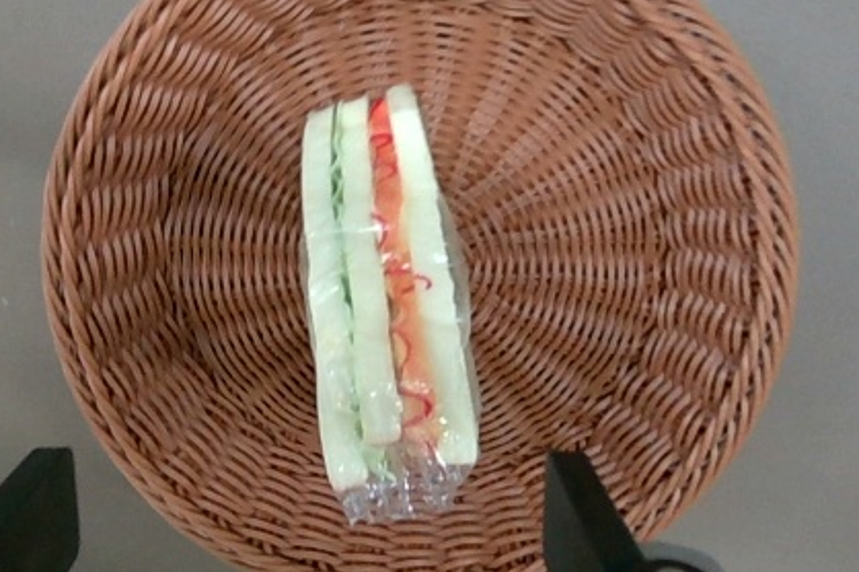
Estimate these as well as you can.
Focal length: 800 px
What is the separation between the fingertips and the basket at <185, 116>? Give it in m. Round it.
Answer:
0.21 m
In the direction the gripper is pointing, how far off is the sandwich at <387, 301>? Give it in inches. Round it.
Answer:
4 in
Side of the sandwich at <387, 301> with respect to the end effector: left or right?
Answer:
Right
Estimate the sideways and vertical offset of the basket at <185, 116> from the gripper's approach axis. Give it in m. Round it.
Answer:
0.07 m left, 0.06 m up
